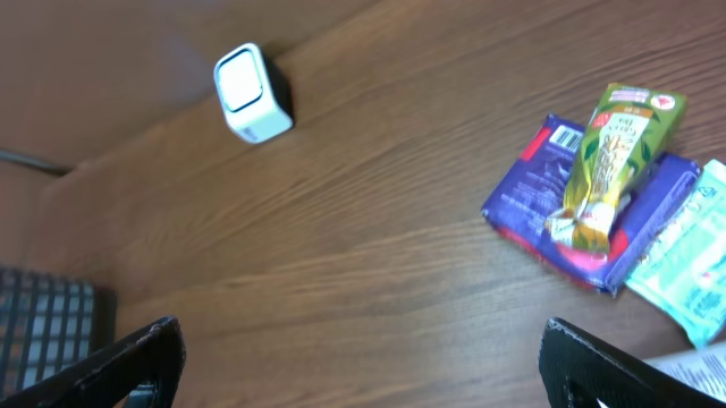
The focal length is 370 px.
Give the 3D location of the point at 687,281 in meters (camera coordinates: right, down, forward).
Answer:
(0.259, 0.062, 0.287)

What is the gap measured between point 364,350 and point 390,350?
0.108 ft

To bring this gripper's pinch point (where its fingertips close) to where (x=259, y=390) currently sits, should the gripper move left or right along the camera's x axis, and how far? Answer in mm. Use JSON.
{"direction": "left", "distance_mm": 130}

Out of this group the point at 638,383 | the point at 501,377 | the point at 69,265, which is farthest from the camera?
the point at 69,265

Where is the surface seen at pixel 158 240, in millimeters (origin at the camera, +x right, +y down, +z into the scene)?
(-367, 70, 666)

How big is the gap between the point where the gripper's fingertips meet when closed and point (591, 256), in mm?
261

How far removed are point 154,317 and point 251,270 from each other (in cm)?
21.9

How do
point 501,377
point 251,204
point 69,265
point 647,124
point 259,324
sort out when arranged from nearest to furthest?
point 647,124, point 501,377, point 259,324, point 251,204, point 69,265

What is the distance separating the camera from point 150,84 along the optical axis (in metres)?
0.689

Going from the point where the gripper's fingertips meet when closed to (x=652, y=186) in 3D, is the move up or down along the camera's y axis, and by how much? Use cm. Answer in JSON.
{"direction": "up", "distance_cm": 4.7}

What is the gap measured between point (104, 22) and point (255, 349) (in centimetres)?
54.2

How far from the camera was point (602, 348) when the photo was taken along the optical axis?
73mm

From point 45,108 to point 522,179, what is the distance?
878 millimetres

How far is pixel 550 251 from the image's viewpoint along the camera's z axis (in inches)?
11.99

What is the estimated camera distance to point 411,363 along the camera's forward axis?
1.290 ft

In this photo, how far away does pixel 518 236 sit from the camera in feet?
1.064

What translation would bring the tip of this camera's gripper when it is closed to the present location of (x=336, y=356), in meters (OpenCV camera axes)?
(-0.028, 0.149, 0.342)

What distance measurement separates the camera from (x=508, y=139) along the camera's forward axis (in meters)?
0.410

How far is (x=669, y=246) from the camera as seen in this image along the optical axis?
295 millimetres

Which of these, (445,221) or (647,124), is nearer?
(647,124)

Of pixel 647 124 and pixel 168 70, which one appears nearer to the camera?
pixel 647 124

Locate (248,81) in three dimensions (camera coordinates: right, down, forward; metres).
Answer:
(-0.164, -0.181, 0.545)

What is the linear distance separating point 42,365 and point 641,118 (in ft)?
2.586

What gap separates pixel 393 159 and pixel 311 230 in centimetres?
14.8

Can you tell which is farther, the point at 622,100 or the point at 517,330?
the point at 517,330

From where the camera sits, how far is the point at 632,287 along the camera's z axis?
306 mm

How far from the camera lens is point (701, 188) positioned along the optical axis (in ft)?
0.982
